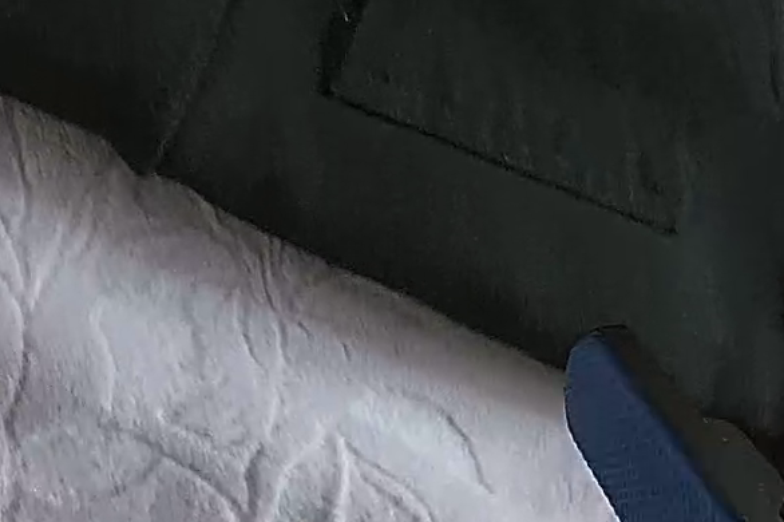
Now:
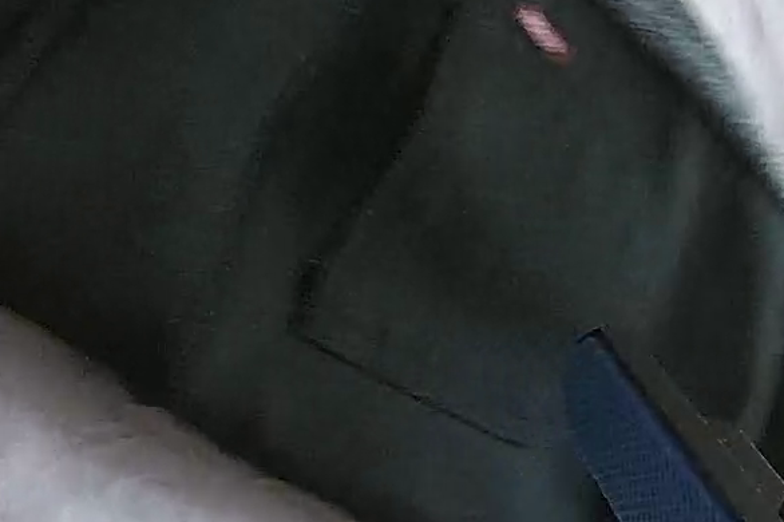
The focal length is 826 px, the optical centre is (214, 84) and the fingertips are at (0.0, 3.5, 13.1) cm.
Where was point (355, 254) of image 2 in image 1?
[385, 4]
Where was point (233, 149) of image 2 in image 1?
out of view
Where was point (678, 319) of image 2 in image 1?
out of view
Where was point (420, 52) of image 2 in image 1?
out of view
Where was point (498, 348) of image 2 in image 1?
[610, 109]
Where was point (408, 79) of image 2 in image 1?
out of view
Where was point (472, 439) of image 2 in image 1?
[594, 219]
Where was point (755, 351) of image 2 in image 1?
out of view
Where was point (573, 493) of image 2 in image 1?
[748, 288]
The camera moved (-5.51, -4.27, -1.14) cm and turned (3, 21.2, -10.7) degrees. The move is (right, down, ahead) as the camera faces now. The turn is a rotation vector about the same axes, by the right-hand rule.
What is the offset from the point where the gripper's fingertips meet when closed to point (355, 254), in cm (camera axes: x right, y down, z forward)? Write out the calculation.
Same point in image 1: (385, 4)
Lens distortion: small
With the camera's turn undone = (385, 4) rotated by (-3, -21.2, 10.7) degrees = (85, 52)
Parallax in x = 85 - 355 = -270 px
Pixels from centre = 85 - 214 = -129 px
Depth = (focal length * move right - pixels from centre * move ahead) / parallax = (826 * (-5.51) - (-129) * (-1.14)) / (-270) = (-4551.26 - 147.06) / (-270) = -4698.32 / (-270) = 17.4 cm
Right of the camera = (x - centre x) * depth / focal length = (355 - 214) * 17.4 / 826 = 3.0 cm
Down from the camera = (y - centre y) * depth / focal length = (254 - 84) * 17.4 / 826 = 3.6 cm
From the fingertips = (right, down, depth) - fingertips = (3.0, 3.6, 17.4) - (0.0, 3.5, 13.1) = (3.0, 0.1, 4.3) cm
Would the fingertips close on that exact spot? no
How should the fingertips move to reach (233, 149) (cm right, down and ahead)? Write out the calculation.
Same point in image 1: out of view, so can't triangulate
Depth: about 16.4 cm
Right of the camera = (x - centre x) * depth / focal length = (233 - 214) * 16.4 / 826 = 0.4 cm
Down from the camera = (y - centre y) * depth / focal length = (149 - 84) * 16.4 / 826 = 1.3 cm
From the fingertips = (right, down, depth) - fingertips = (0.4, 1.3, 16.4) - (0.0, 3.5, 13.1) = (0.4, -2.2, 3.3) cm
Would the fingertips close on that exact spot? no
